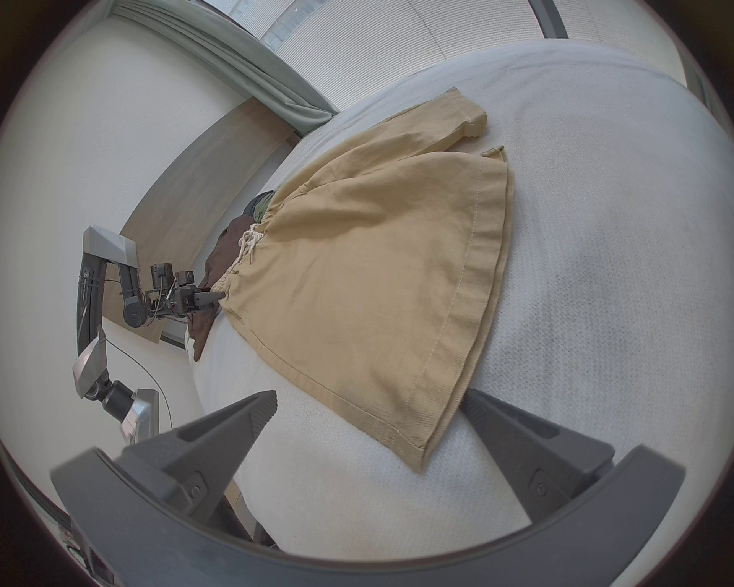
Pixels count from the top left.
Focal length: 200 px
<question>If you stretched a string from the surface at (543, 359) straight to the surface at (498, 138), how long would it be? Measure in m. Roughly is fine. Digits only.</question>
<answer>0.20</answer>
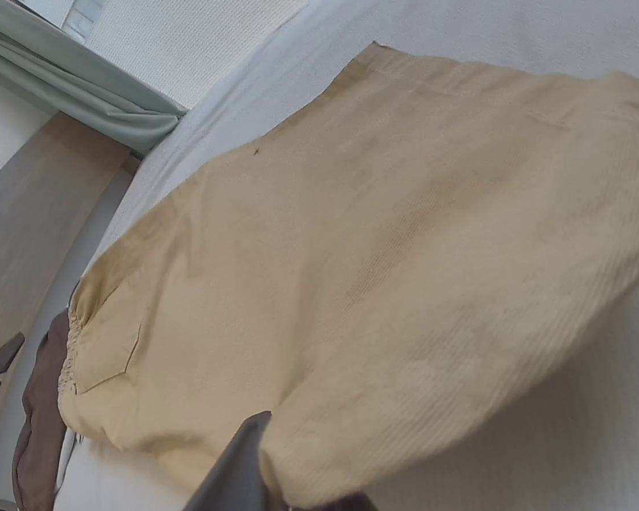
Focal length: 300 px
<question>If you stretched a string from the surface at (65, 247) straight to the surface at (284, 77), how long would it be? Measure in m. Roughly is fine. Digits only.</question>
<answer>0.95</answer>
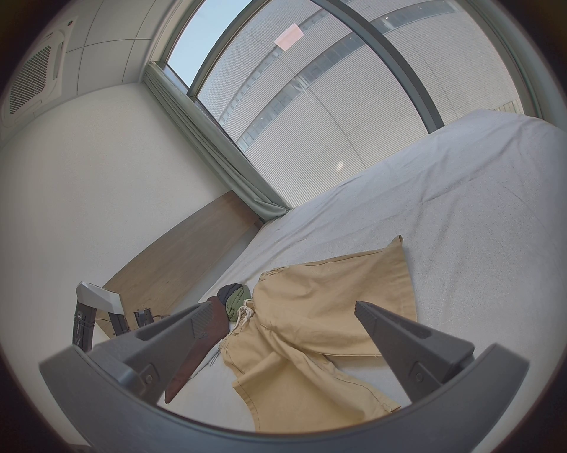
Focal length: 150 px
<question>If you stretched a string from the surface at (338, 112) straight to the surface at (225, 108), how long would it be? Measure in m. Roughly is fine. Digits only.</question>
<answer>1.00</answer>
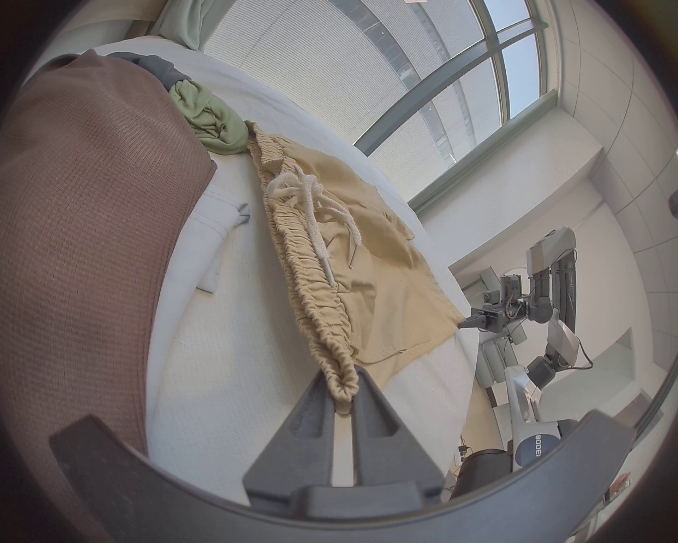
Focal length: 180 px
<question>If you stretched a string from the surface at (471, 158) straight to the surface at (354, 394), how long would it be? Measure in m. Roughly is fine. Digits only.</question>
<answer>2.31</answer>
